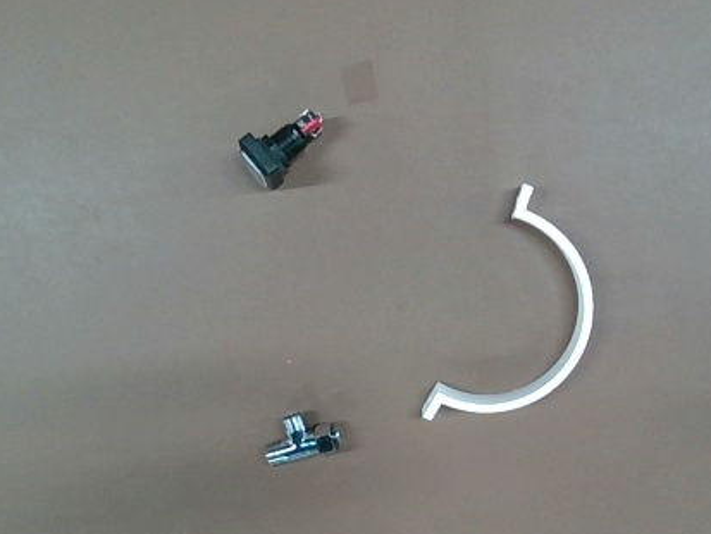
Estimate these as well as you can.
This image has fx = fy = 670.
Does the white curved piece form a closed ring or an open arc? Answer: The white curved piece forms an open arc.
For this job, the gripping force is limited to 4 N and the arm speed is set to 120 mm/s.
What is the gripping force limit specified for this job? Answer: The gripping force limit is 4 N.
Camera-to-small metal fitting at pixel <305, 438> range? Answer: 0.527 meters
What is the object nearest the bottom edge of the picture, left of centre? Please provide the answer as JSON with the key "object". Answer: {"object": "T-shaped metal fitting"}
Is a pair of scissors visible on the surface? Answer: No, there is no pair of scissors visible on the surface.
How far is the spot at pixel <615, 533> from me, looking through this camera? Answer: 0.511 meters
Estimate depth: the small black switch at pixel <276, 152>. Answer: 0.495 meters
